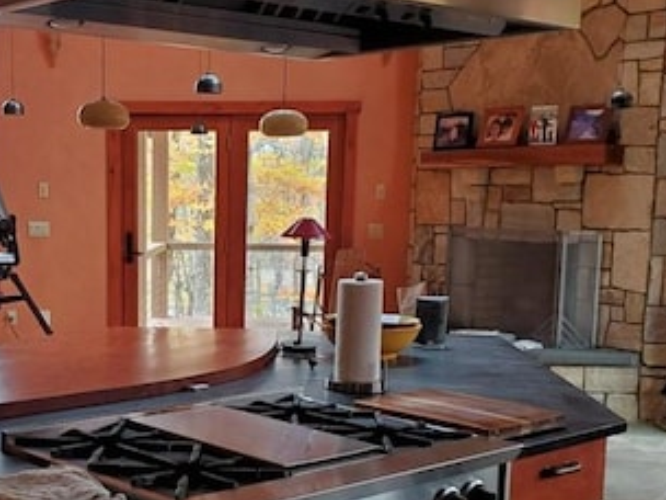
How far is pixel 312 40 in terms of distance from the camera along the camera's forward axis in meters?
2.52

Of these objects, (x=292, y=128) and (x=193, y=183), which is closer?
(x=292, y=128)

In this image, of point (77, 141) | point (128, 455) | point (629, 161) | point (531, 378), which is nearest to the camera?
point (128, 455)

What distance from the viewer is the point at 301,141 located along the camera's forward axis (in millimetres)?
7951

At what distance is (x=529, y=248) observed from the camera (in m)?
7.06

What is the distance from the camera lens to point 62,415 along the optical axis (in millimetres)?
2397

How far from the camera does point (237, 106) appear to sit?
786cm

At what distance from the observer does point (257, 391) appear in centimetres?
273

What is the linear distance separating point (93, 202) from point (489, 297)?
3.11 metres

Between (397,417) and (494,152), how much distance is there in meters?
4.70

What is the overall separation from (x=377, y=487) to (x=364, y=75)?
6.10 m

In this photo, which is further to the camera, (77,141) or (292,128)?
(77,141)

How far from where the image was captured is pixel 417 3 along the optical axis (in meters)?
1.95

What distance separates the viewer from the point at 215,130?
26.0 ft

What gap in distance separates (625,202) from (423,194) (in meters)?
1.42

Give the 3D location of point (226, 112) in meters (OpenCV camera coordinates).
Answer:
(-0.82, -1.04, 7.87)

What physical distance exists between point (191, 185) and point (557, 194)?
9.04 ft

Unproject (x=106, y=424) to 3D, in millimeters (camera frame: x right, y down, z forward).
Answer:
(-505, 388, 2217)

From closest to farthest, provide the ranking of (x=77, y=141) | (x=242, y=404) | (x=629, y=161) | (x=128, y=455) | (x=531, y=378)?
(x=128, y=455)
(x=242, y=404)
(x=531, y=378)
(x=629, y=161)
(x=77, y=141)

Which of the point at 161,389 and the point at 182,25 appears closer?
the point at 182,25

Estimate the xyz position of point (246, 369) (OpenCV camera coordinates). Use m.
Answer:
(-0.25, 0.35, 2.96)

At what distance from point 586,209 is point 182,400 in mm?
4671

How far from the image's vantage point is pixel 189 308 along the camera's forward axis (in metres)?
8.06
